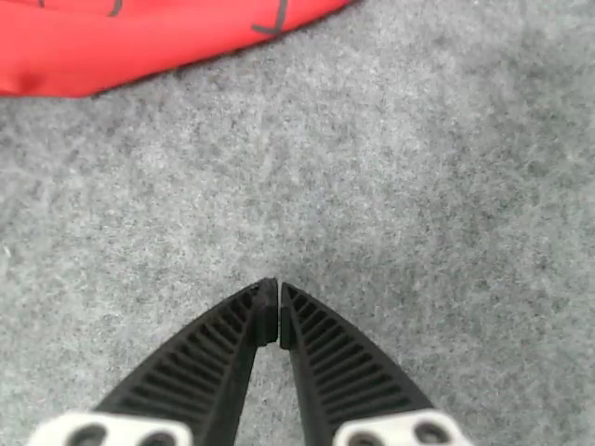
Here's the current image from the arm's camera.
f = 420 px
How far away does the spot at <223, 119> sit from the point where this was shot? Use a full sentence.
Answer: From where the picture was taken, the spot at <223, 119> is about 18.4 cm away.
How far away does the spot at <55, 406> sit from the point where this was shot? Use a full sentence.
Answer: From where the picture was taken, the spot at <55, 406> is about 17.0 cm away.
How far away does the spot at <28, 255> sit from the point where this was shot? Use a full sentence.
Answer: From where the picture was taken, the spot at <28, 255> is about 17.7 cm away.
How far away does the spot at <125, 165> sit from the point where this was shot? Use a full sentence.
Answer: From where the picture was taken, the spot at <125, 165> is about 18.0 cm away.
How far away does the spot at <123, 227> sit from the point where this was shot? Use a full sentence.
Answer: From where the picture was taken, the spot at <123, 227> is about 17.8 cm away.
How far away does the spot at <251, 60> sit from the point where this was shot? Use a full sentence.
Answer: From where the picture was taken, the spot at <251, 60> is about 18.2 cm away.
